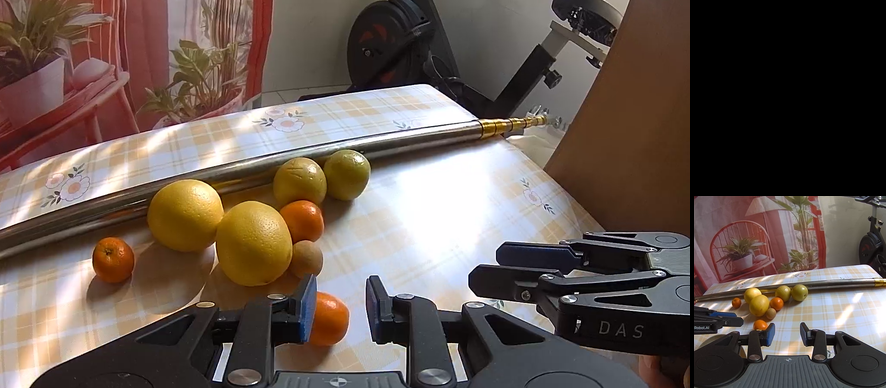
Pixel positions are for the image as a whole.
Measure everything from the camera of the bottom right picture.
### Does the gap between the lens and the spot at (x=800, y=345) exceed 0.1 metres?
yes

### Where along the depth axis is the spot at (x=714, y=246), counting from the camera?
0.521 metres

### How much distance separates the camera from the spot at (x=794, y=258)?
0.837 metres

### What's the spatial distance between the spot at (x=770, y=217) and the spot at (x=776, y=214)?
0.050 metres

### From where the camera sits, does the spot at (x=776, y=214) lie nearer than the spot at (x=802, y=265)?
yes

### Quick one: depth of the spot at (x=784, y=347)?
0.211 metres

